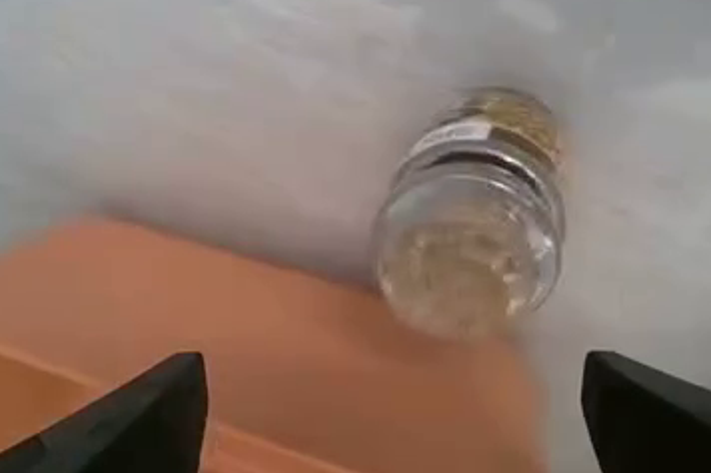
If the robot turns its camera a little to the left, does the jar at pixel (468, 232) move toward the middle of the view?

no

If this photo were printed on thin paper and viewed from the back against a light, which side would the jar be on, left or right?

left

